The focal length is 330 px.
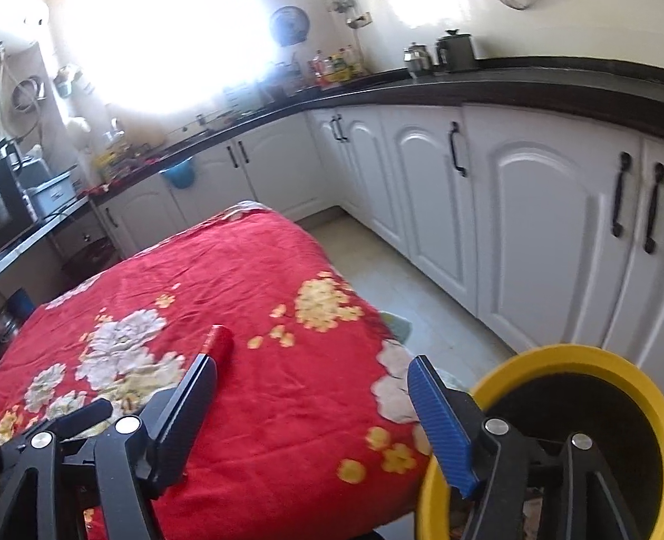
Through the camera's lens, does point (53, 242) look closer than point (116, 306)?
No

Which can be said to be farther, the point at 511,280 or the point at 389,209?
the point at 389,209

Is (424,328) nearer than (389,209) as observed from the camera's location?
Yes

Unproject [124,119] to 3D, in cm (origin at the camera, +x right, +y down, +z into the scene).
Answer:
(-141.0, -105.2, 171.3)

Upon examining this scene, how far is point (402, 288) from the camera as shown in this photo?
1.233m

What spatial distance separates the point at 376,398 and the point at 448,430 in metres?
0.166

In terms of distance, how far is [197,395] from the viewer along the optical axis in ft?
0.323

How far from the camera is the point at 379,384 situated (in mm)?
249

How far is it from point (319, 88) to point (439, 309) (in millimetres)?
1469

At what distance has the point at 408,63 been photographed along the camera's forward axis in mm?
1051

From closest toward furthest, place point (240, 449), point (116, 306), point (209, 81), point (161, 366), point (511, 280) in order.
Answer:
point (240, 449)
point (161, 366)
point (116, 306)
point (511, 280)
point (209, 81)

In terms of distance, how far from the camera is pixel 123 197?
1.464 metres

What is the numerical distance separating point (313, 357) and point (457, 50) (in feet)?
4.017

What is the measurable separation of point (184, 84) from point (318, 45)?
0.966m

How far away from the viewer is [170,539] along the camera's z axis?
0.159 meters

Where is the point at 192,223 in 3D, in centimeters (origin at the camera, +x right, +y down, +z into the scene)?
(-76.4, -26.1, 165.3)

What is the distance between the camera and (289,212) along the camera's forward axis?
1.841 m

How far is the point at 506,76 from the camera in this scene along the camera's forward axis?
18.56 inches

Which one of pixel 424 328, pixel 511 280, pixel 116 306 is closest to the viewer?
pixel 116 306

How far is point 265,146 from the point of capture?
1.634 metres

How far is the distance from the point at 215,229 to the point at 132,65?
1.916 metres

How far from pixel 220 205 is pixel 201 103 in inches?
33.85

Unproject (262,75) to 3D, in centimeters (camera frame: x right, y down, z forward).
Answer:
(-45.9, -134.4, 189.8)
